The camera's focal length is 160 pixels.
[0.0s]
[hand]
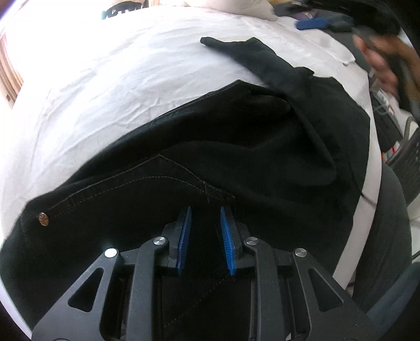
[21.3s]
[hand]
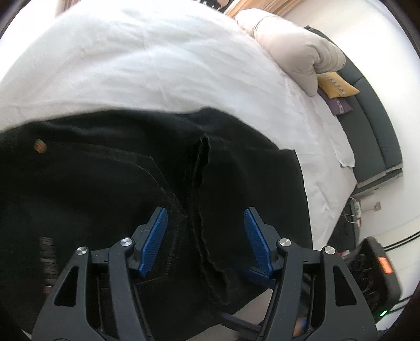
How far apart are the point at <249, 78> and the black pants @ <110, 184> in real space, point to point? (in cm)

44.8

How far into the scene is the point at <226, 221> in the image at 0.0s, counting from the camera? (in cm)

9.8

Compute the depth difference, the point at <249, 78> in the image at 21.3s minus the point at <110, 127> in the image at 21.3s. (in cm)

26.7

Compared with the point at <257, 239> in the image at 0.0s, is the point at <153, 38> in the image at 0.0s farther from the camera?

Yes.

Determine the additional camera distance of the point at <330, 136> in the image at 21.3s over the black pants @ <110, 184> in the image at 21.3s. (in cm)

76.7

